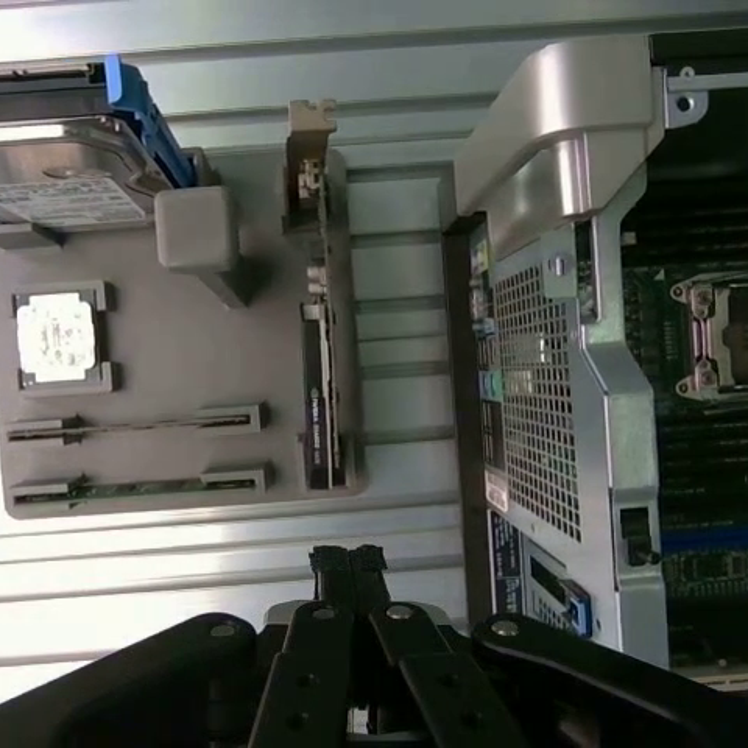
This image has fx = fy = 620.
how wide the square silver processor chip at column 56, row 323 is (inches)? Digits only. 1.8
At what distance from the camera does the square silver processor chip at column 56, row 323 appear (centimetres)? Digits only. 34.7
